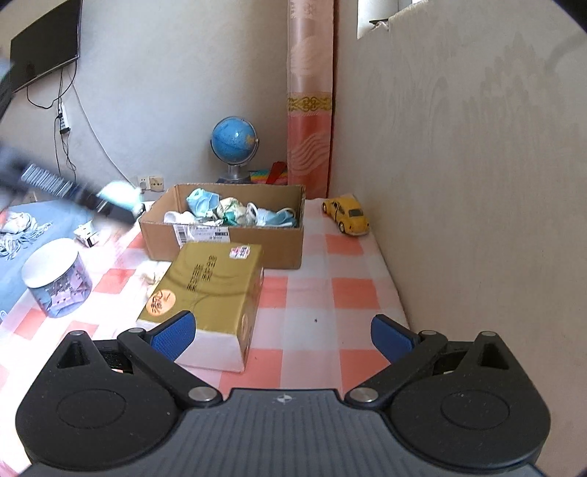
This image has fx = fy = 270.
From the lens, the point at [436, 322] is about 23 centimeters away.
The point at [444, 399] sits 5 centimeters from the camera.
The photo places the point at [74, 308] at a depth of 29 centimeters.
The estimated distance from the point at [275, 309] to the point at [317, 383] is 10 centimeters.
